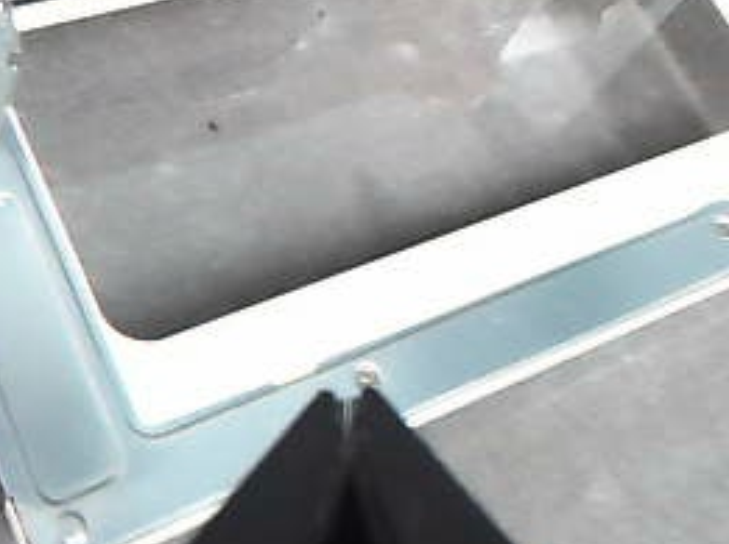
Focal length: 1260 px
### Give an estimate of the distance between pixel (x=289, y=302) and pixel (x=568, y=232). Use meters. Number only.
0.086

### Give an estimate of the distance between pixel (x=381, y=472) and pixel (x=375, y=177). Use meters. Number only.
0.279

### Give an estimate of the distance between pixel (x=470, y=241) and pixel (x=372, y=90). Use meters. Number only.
0.076

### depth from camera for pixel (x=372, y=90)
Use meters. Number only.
0.391

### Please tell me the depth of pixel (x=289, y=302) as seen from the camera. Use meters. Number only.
0.312

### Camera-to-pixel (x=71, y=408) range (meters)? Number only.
0.287

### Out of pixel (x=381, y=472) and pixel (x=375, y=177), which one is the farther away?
pixel (x=375, y=177)

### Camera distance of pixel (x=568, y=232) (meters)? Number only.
0.350

